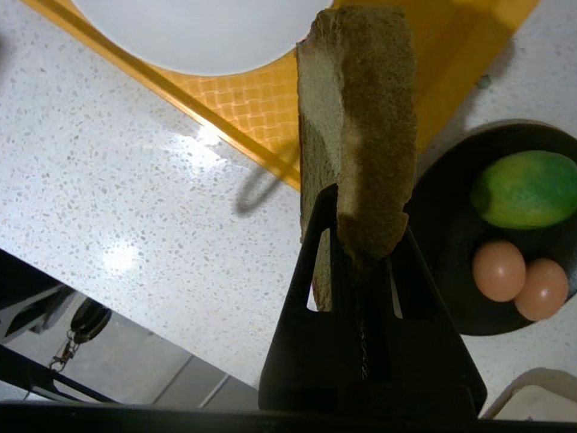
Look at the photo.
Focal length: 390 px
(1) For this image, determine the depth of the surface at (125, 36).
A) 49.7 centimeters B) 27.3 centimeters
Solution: B) 27.3 centimeters
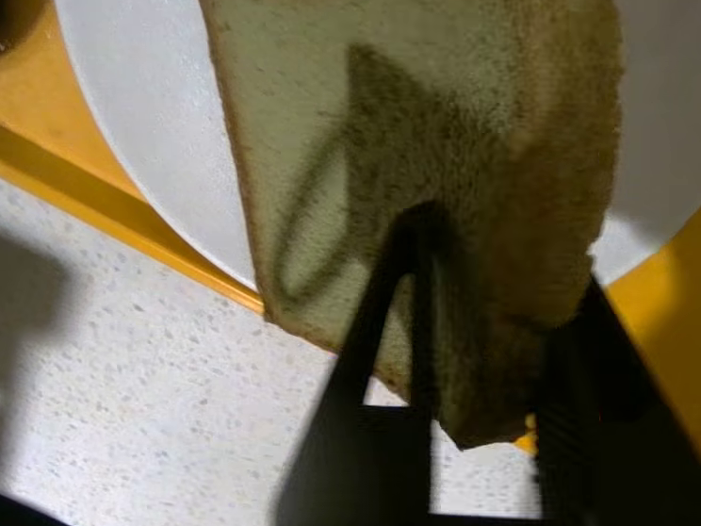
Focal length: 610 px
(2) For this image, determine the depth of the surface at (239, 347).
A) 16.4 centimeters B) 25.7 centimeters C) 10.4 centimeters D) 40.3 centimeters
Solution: B) 25.7 centimeters
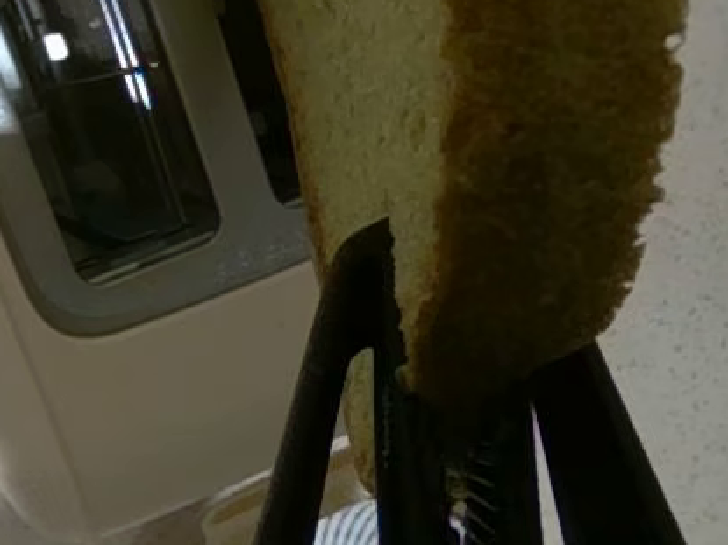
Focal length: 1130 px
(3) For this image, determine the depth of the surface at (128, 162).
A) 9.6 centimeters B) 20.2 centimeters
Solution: B) 20.2 centimeters
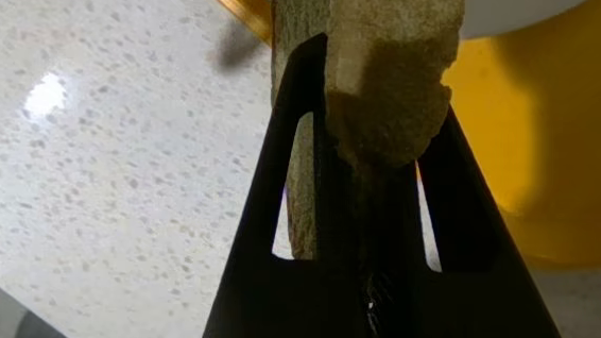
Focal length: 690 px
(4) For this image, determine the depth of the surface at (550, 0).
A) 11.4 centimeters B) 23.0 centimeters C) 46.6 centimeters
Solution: B) 23.0 centimeters
